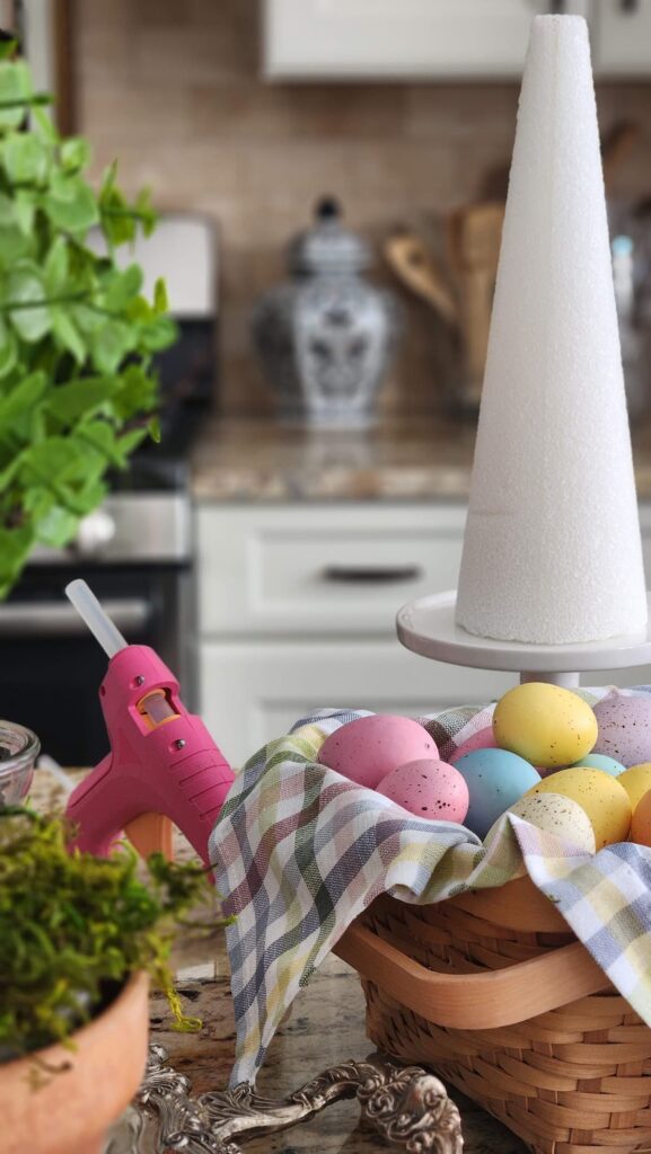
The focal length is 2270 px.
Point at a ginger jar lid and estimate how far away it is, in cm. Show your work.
Pixel: (327, 243)
Edge pixels: (290, 242), (369, 248)
Apparent span = sqrt((369 - 290)^2 + (248 - 242)^2) = 79 px
Physical span ≈ 11.0 cm
Distance = focal length * physical span / apparent span = 2270 * 11.0 / 79 = 316.1 cm
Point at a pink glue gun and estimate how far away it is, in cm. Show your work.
Pixel: (144, 754)
Edge pixels: (82, 580), (168, 855)
Apparent span = sqrt((168 - 82)^2 + (855 - 580)^2) = 288 px
Physical span ≈ 15.6 cm
Distance = focal length * physical span / apparent span = 2270 * 15.6 / 288 = 123.0 cm
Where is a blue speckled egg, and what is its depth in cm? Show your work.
Pixel: (494, 784)
Edge pixels: (468, 828), (511, 754)
Apparent span = sqrt((511 - 468)^2 + (828 - 754)^2) = 86 px
Physical span ≈ 4.4 cm
Distance = focal length * physical span / apparent span = 2270 * 4.4 / 86 = 116.1 cm
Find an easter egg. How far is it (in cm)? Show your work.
Pixel: (376, 747)
Edge pixels: (318, 757), (432, 737)
Apparent span = sqrt((432 - 318)^2 + (757 - 737)^2) = 116 px
Physical span ≈ 6.0 cm
Distance = focal length * physical span / apparent span = 2270 * 6.0 / 116 = 117.4 cm
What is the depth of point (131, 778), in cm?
123.4
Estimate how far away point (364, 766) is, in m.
1.16
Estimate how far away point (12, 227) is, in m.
0.88
